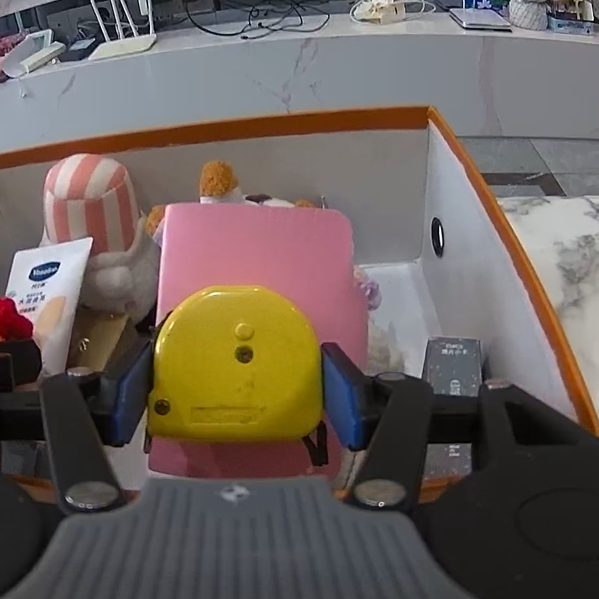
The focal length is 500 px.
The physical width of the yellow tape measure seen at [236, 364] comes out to 41 mm.
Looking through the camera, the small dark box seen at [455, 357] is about 188 mm away.
